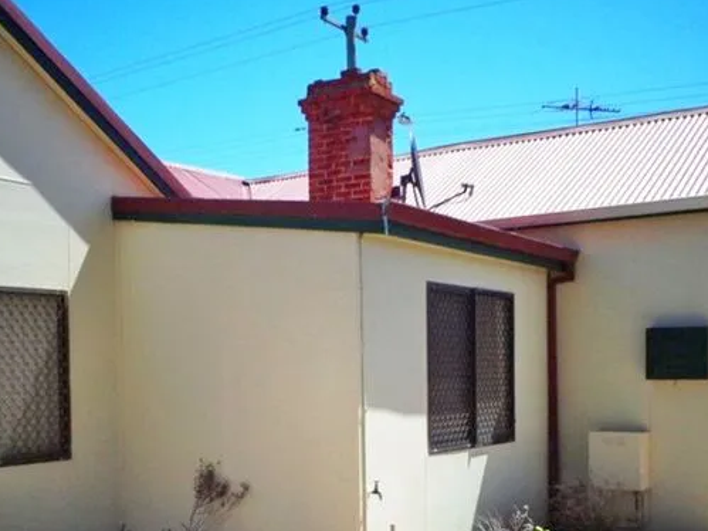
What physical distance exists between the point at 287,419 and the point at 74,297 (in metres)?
2.17

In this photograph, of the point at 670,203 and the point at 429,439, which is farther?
the point at 670,203

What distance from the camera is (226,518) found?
8.01 meters

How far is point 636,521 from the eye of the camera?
10434 mm

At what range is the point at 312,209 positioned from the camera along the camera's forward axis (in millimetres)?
7613

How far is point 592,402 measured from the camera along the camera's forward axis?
10.8m

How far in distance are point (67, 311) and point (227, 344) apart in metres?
1.41

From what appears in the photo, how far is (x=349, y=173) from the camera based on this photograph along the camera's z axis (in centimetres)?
976

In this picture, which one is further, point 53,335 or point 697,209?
point 697,209

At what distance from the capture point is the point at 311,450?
7625mm

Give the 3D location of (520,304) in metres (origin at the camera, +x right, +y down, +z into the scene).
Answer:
(1.71, 0.41, 10.39)

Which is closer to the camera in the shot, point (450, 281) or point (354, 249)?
point (354, 249)

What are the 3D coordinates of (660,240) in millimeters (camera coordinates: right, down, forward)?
(3199, -255, 10575)

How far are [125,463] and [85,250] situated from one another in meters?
1.89

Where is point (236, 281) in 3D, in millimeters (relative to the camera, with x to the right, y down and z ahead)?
(-957, 133, 8109)

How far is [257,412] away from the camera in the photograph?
311 inches

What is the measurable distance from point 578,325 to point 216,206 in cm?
470

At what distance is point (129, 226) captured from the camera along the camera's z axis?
29.0 ft

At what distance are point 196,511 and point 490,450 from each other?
2.98m

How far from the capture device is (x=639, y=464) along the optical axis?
10.2 meters

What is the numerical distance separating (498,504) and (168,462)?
3.33m
